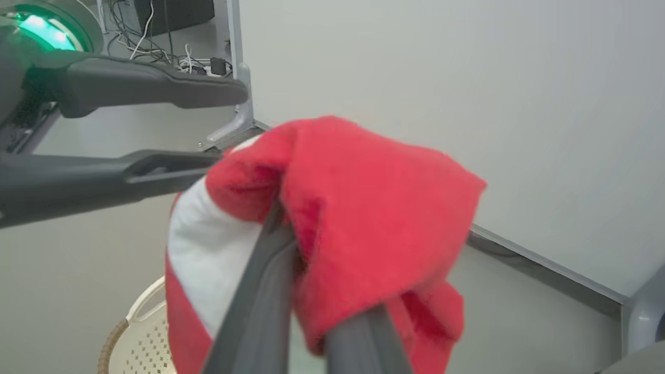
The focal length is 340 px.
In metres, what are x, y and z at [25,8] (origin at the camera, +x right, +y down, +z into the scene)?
(-0.141, -0.082, 0.136)

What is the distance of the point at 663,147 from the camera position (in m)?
0.474

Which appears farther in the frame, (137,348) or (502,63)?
(502,63)

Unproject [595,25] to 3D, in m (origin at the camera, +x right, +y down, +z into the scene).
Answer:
(0.353, -0.217, 0.448)

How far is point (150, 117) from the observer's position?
1.105 m

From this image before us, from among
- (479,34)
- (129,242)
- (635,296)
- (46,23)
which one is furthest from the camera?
(129,242)

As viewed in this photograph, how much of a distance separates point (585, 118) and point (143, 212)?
34.68 inches

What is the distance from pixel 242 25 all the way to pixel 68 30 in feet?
2.482

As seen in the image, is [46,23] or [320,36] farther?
[320,36]

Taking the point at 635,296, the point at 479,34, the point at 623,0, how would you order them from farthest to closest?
the point at 635,296, the point at 479,34, the point at 623,0

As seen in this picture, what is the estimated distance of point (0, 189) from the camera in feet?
0.283

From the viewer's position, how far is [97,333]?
1.813ft

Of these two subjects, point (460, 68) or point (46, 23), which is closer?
point (46, 23)

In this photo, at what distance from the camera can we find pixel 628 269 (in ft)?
1.918

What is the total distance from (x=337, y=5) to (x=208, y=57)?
117.6 centimetres

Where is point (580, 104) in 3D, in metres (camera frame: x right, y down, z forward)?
(0.366, -0.122, 0.505)

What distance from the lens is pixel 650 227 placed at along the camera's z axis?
1.752ft

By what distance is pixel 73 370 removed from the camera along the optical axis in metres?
0.505

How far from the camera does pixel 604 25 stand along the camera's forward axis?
44.3 cm

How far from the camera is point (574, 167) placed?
0.554 metres

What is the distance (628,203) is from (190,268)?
660mm

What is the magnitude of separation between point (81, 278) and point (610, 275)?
38.23 inches

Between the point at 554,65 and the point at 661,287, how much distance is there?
40.8 cm
